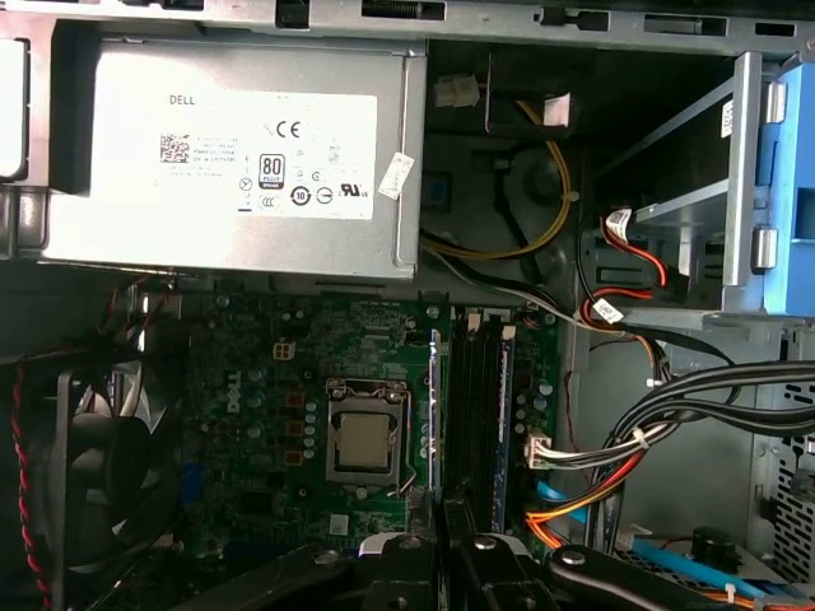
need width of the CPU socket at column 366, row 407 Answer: Approximately 4.6 cm
